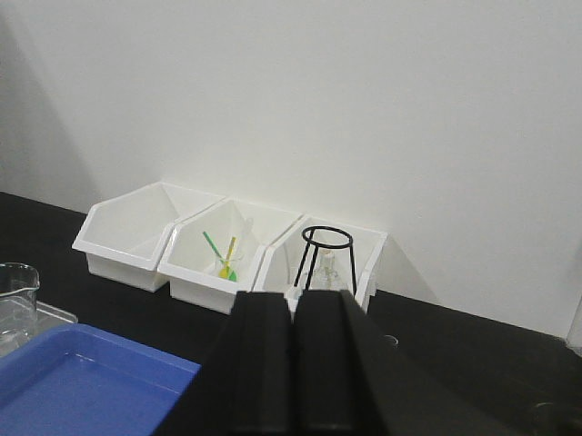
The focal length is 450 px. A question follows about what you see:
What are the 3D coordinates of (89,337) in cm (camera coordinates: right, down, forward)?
(-24.8, 16.7, 56.3)

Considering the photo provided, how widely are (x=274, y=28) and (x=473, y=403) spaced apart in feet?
2.103

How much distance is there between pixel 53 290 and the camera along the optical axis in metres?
0.708

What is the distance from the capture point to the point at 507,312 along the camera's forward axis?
763mm

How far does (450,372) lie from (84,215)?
808 mm

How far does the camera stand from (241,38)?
79.1cm

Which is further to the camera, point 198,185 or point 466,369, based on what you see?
point 198,185

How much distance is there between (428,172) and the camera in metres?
0.746

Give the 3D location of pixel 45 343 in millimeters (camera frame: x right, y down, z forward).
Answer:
(-293, 170, 546)

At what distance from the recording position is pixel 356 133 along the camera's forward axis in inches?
30.24

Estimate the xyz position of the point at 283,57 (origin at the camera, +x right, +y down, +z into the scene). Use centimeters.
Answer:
(-0.9, -25.3, 77.6)

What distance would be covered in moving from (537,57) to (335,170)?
35.0 cm

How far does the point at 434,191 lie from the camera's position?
0.751m

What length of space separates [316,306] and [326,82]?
696mm

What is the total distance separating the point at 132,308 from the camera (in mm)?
683

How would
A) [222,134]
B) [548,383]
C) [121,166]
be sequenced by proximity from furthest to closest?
1. [121,166]
2. [222,134]
3. [548,383]

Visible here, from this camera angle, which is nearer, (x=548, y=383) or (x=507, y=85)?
(x=548, y=383)

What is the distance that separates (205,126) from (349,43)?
31.0 cm

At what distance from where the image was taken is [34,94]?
3.209 ft

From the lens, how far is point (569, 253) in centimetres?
70.7

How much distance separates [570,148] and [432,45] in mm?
257

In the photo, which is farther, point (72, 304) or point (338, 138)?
point (338, 138)

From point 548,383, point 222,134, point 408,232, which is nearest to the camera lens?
point 548,383
